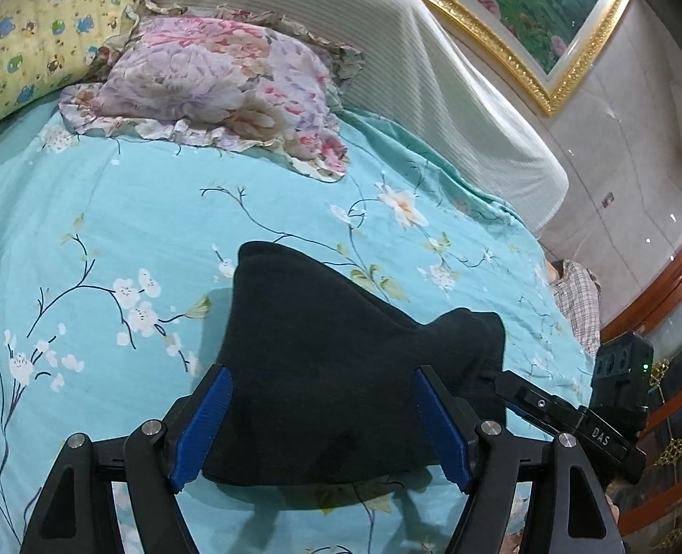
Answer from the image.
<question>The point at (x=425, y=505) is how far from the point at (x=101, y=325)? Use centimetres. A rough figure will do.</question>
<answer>30 cm</answer>
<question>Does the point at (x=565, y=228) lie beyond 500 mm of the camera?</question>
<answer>yes</answer>
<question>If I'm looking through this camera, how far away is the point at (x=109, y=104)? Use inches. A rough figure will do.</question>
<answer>10 in</answer>
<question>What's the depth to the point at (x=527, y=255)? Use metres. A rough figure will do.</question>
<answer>0.76 m</answer>
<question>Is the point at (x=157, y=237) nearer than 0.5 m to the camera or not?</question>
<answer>yes</answer>
